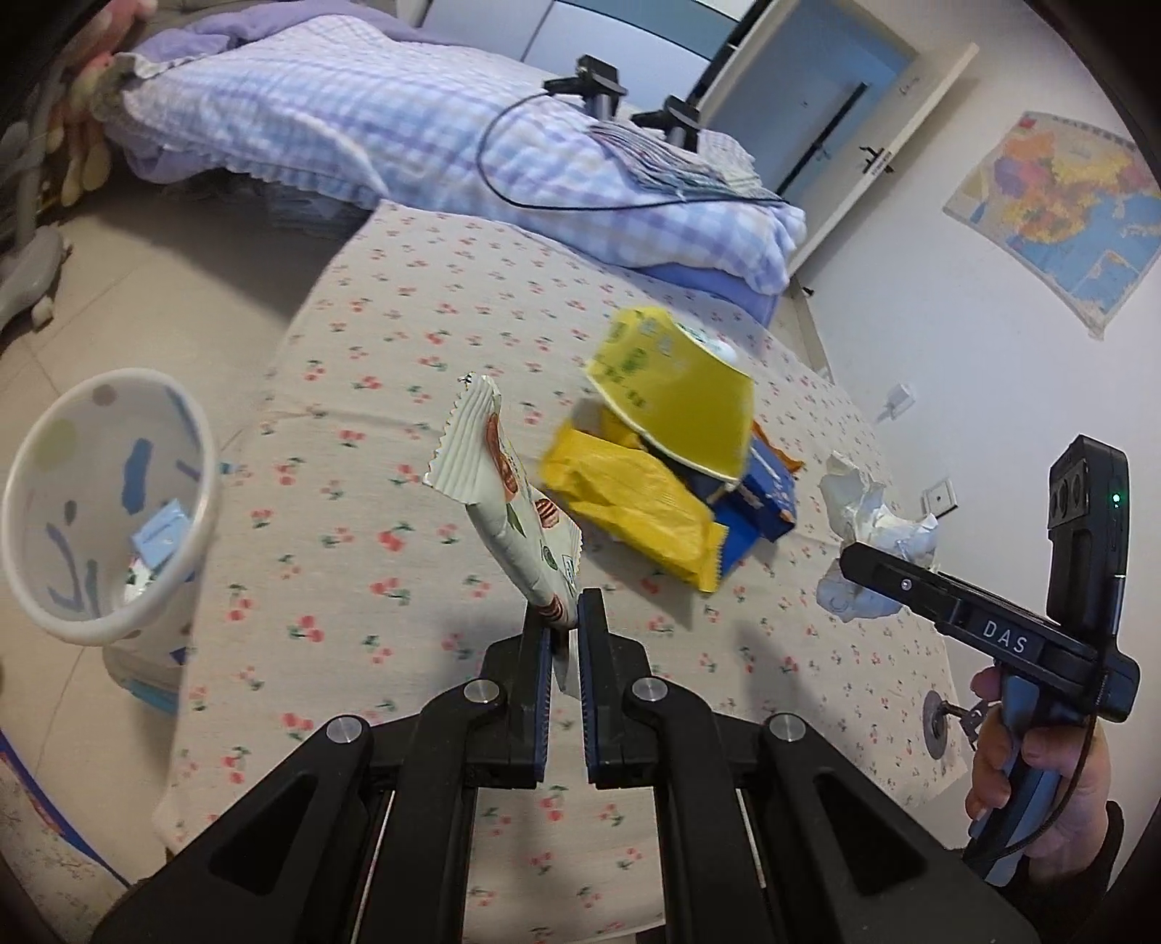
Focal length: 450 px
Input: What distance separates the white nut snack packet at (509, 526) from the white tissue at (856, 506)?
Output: 244 mm
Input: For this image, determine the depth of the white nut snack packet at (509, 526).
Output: 79 mm
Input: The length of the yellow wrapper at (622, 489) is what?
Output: 122 mm
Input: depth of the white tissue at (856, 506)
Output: 236 mm
